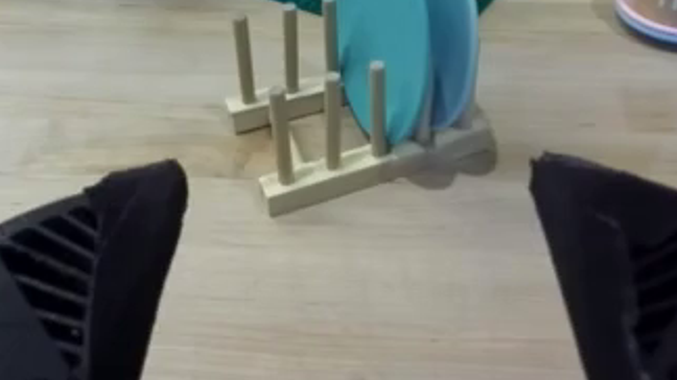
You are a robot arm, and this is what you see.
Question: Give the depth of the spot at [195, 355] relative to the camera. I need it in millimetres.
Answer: roughly 333 millimetres

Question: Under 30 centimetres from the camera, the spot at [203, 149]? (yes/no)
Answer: no

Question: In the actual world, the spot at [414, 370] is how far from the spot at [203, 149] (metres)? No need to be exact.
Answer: roughly 0.18 metres

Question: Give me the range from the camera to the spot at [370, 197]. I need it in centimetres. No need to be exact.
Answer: roughly 39 centimetres

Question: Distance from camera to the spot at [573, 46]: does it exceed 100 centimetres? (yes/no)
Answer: no

